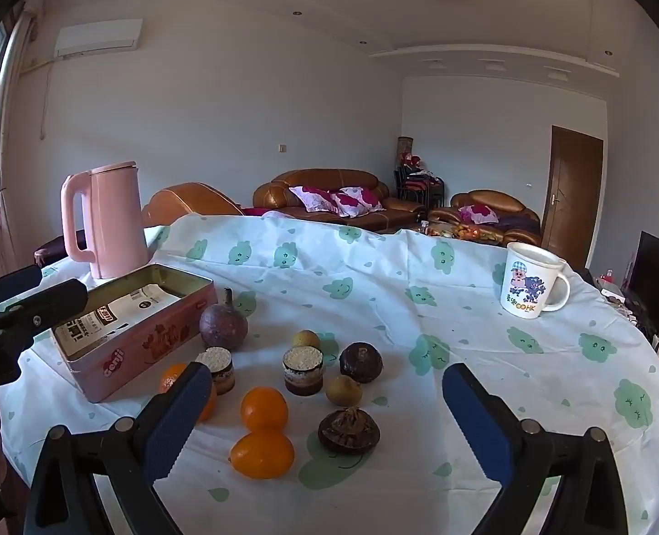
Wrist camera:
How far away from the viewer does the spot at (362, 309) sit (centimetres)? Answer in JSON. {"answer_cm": 35.9}
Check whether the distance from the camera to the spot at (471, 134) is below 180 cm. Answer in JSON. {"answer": false}
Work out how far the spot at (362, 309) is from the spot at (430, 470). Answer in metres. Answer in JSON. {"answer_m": 0.231}
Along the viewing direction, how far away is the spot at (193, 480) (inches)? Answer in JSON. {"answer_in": 5.0}
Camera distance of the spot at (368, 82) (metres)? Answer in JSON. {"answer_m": 3.573}
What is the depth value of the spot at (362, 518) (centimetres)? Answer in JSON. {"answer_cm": 11.6}
